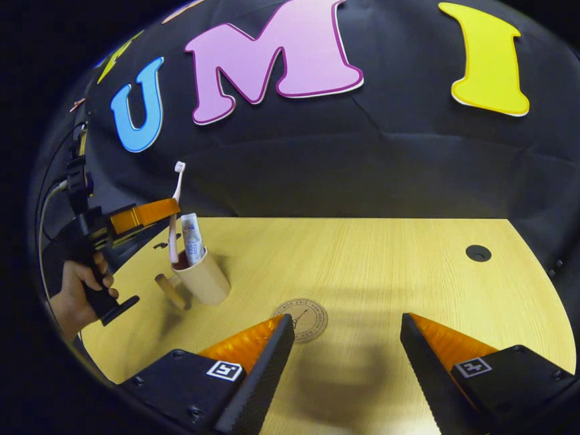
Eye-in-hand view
1. What's the distance between the white toothpaste tube near [191, 238] and the wooden desktop near [369, 265]? Answer in a sentence.
A straight line from the white toothpaste tube near [191, 238] to the wooden desktop near [369, 265] would be 33.3 centimetres long.
2. What's the distance between the round coaster near [301, 318] and the beige handled cup near [204, 280]? Answer in a sentence.
A straight line from the round coaster near [301, 318] to the beige handled cup near [204, 280] would be 18.3 centimetres long.
3. What's the distance between point [215, 272] and point [482, 340]? Answer in a sentence.
A straight line from point [215, 272] to point [482, 340] would be 44.6 centimetres long.
